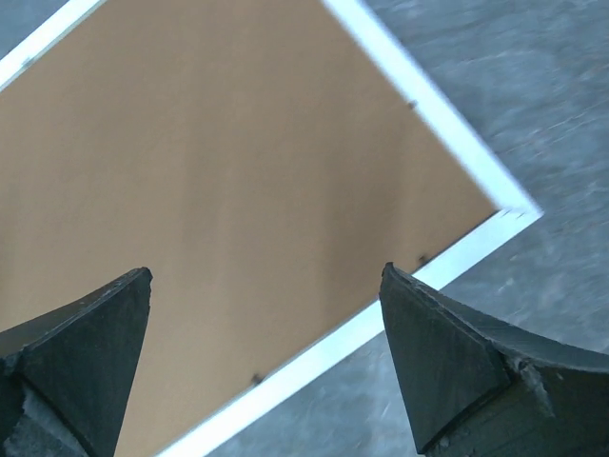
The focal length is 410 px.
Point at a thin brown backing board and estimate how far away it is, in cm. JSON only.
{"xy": [204, 148], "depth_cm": 32.0}
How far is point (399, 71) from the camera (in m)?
0.301
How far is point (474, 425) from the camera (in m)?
0.083
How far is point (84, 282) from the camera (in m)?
0.328
